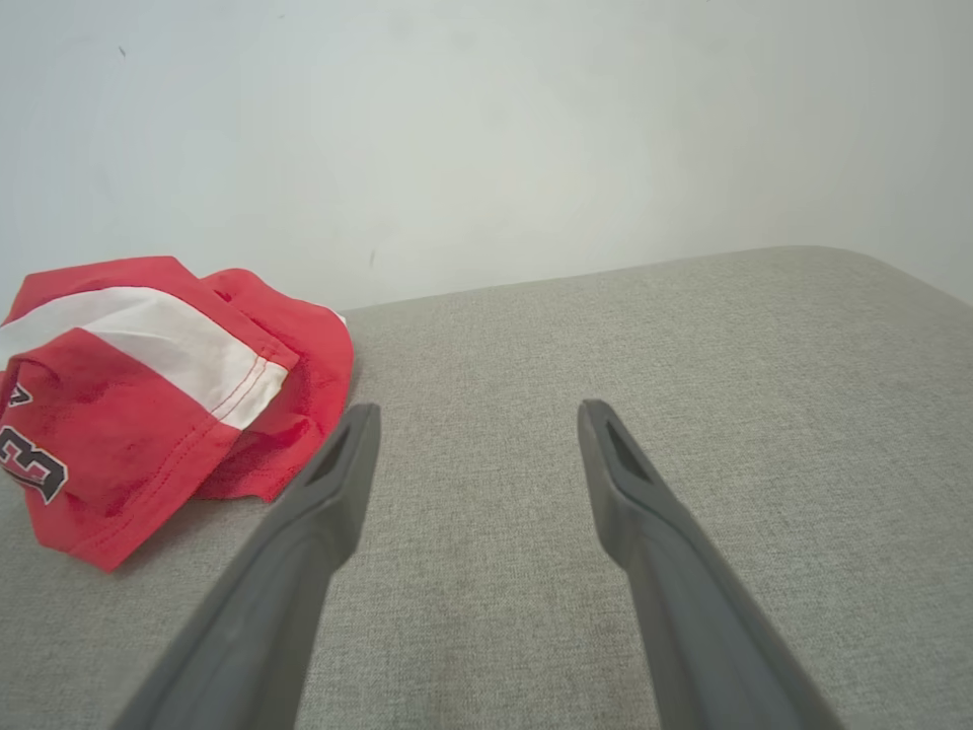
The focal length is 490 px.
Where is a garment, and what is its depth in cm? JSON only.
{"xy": [159, 391], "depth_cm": 21.8}
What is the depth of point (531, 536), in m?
0.201
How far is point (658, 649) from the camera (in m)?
0.069
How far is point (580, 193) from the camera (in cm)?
55.1
